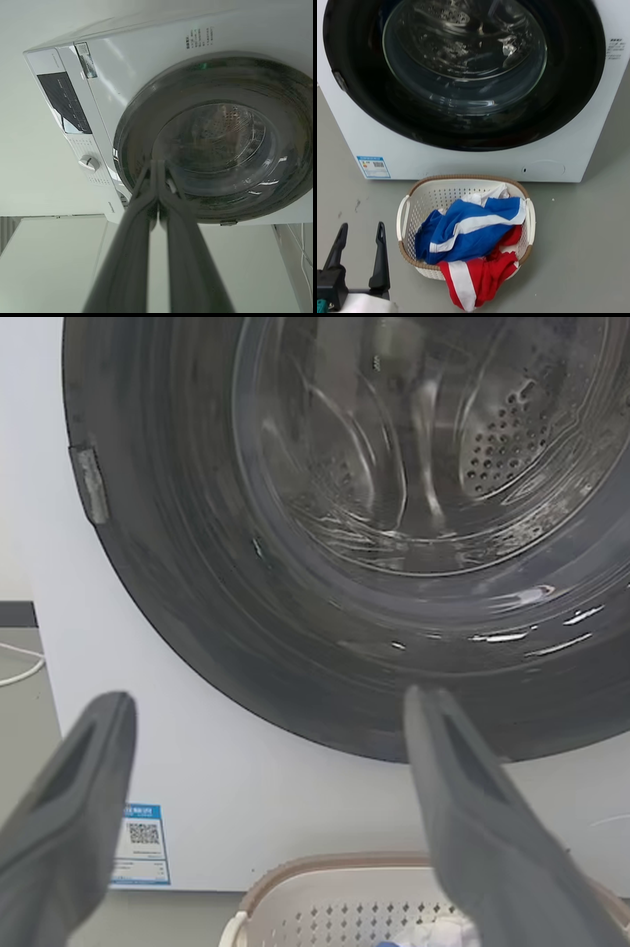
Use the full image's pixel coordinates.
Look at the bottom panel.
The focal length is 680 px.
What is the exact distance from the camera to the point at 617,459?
19.32 inches

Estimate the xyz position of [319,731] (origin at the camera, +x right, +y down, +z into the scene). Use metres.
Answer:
(0.002, 0.074, 0.508)

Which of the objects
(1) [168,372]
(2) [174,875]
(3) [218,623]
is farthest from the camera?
(2) [174,875]

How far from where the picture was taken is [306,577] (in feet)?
1.634

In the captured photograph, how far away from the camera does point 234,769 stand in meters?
0.576

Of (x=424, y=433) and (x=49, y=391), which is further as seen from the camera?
(x=424, y=433)

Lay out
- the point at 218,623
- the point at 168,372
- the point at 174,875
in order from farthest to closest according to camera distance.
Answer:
the point at 174,875 > the point at 218,623 > the point at 168,372

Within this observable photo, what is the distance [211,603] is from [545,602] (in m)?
0.244

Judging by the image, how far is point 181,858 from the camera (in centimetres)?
63.3

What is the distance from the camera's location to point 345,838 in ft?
2.019

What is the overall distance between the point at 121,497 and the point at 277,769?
0.871ft

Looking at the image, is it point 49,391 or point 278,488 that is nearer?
point 49,391

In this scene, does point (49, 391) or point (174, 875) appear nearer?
point (49, 391)

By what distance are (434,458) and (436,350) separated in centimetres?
7.2

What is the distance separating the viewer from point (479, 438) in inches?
19.22

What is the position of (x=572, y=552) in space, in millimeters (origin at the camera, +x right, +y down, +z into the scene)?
(191, -59, 515)

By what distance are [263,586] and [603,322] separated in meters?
0.275

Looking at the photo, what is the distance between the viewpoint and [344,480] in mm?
499

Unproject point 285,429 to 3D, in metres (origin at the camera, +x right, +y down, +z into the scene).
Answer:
(-0.021, -0.139, 0.473)

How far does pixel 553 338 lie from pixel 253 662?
292 millimetres

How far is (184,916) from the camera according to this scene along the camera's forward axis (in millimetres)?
665

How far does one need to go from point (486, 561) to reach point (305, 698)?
0.173 meters

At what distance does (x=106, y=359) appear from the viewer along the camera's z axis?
1.276 ft
